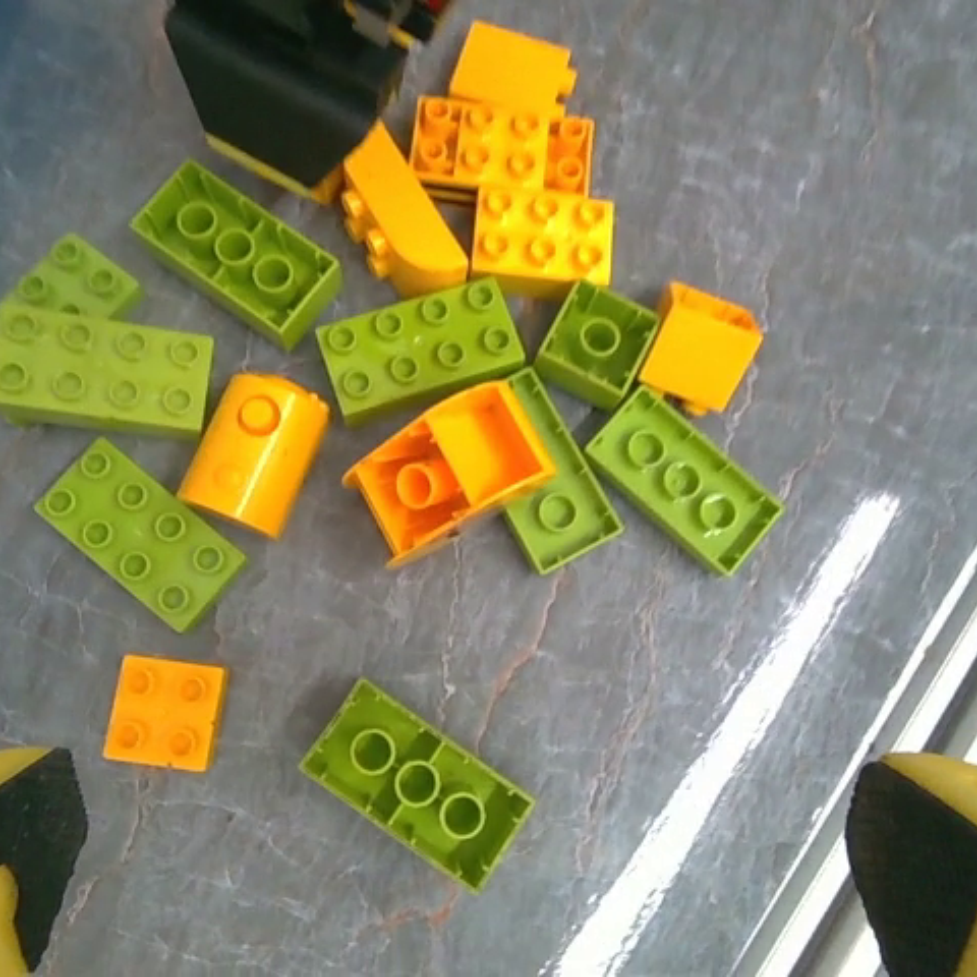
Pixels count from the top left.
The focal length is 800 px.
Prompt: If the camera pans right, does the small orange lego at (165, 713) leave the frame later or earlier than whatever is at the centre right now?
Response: earlier

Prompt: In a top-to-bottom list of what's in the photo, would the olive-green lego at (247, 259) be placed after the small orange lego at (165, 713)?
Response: no

